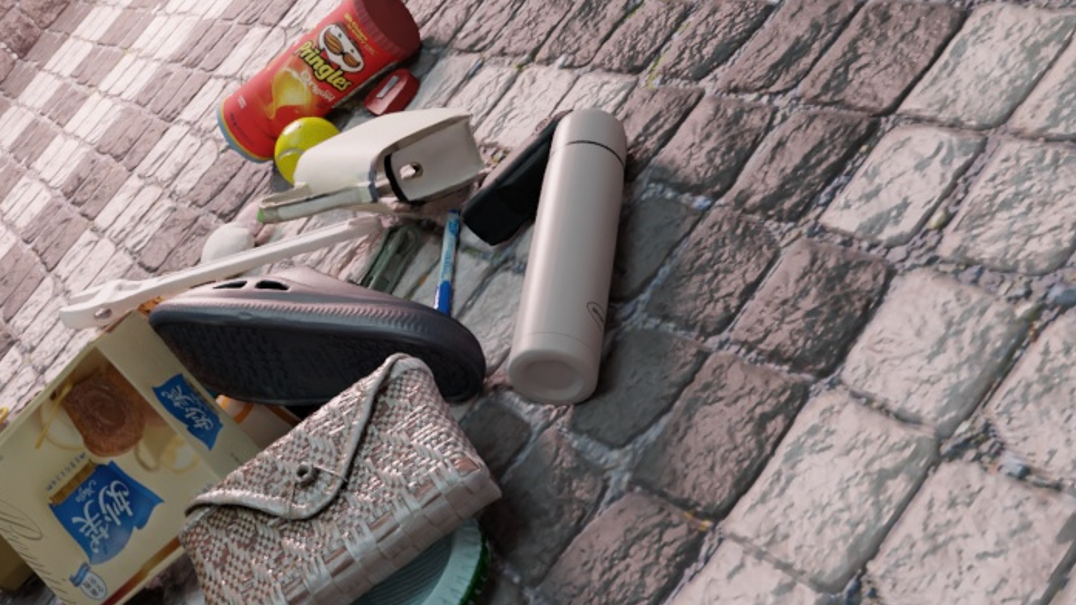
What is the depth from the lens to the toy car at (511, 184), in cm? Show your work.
Edges: (461, 217), (565, 115)
Real size parallel to the image plane ≈ 10.4 cm
Apparent size = √((565 - 461)² + (217 - 115)²) = 146 px
Focal length ≈ 1420 px
Distance from the camera = focal length × real size / apparent size = 1420 × 10.4 / 146 = 101.2 cm
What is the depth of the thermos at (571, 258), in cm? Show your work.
Edges: (599, 109), (545, 404)
Real size parallel to the image plane ≈ 19.0 cm
Apparent size = √((599 - 545)² + (404 - 109)²) = 300 px
Distance from the camera = focal length × real size / apparent size = 1420 × 19.0 / 300 = 89.9 cm
